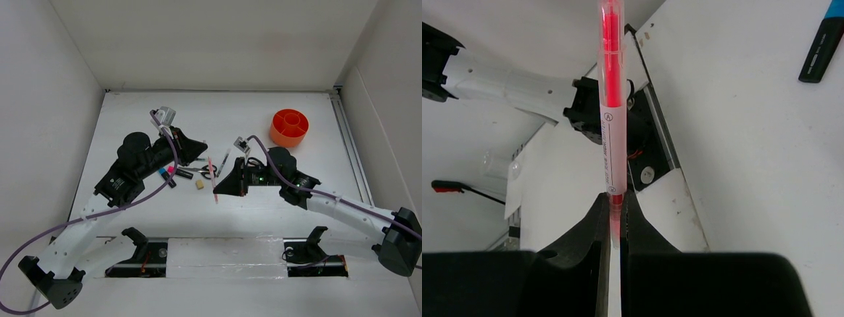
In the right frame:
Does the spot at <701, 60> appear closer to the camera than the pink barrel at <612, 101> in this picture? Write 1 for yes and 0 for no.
0

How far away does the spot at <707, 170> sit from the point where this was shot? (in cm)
Estimated at 39.3 cm.

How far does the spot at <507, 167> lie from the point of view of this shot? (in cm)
Roughly 87.7 cm from the viewpoint.

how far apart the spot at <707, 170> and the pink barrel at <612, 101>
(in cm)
Around 31.2 cm, point to point.

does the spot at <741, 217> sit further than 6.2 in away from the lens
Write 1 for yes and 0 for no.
1

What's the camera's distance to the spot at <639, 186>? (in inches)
Depth: 18.6 in.

